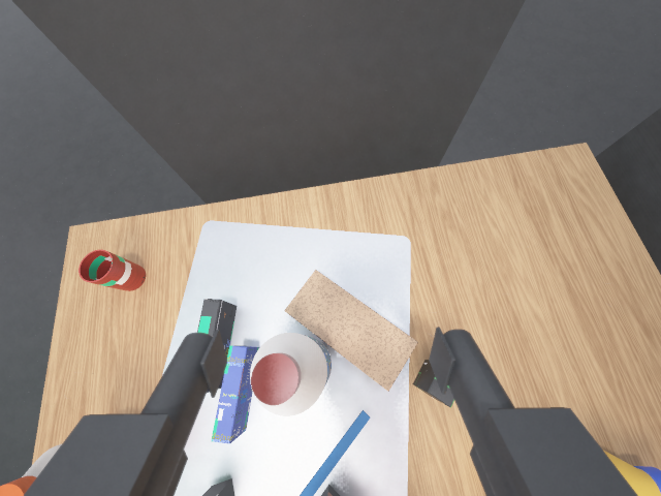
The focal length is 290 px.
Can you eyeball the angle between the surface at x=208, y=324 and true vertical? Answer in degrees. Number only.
90

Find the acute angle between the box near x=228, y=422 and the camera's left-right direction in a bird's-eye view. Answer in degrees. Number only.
85

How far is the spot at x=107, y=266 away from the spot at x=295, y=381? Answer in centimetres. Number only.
30.7

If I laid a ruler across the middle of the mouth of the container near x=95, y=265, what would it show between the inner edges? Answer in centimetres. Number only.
3.4

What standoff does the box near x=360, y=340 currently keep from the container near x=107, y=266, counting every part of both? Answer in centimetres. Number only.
19.2

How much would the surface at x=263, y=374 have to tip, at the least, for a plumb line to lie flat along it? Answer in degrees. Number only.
90

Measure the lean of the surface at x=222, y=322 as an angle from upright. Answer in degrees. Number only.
0

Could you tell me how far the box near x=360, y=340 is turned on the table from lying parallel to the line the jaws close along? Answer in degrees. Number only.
37

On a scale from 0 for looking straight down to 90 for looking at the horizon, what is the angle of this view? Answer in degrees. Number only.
19

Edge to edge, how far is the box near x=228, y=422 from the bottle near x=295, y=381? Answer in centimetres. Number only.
2.5

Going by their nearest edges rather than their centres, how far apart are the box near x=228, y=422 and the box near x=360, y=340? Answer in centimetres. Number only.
5.0

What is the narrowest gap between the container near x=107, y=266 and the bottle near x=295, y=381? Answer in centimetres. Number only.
20.0

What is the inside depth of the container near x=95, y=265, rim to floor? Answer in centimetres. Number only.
5.6

